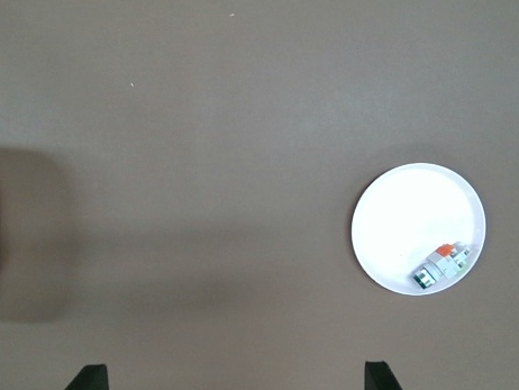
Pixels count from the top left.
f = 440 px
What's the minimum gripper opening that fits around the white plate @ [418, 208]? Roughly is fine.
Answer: 185 mm.
